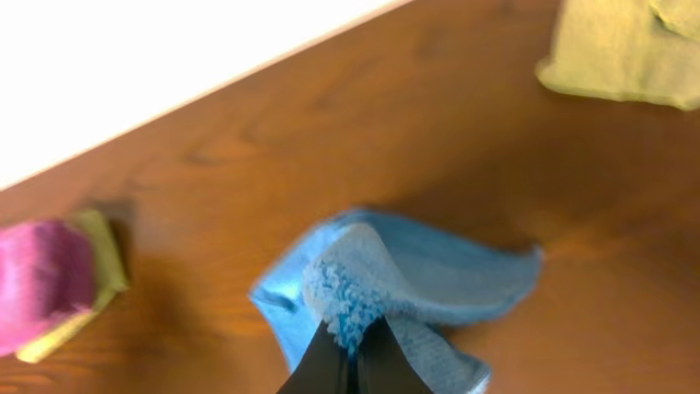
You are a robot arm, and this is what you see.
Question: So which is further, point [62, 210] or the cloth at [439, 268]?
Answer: Of point [62, 210] and the cloth at [439, 268], the one with the larger depth is point [62, 210].

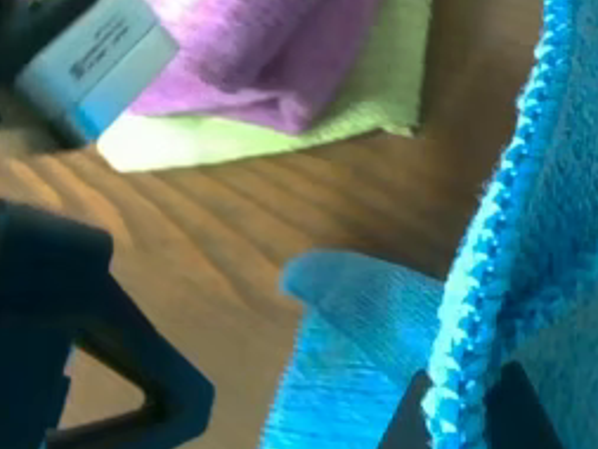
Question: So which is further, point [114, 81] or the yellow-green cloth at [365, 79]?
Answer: Of point [114, 81] and the yellow-green cloth at [365, 79], the one with the larger depth is the yellow-green cloth at [365, 79].

